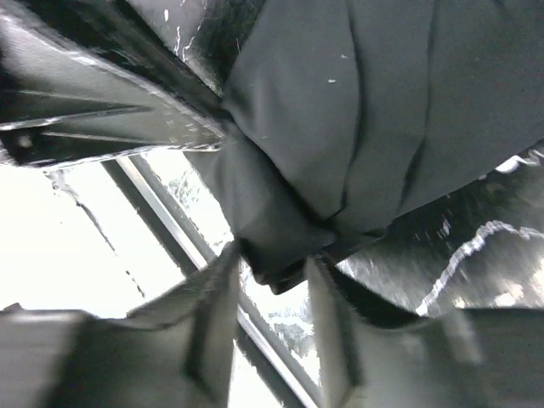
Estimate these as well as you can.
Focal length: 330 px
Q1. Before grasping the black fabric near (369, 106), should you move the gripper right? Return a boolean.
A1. True

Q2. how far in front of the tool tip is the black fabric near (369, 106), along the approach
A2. 1.8 centimetres.

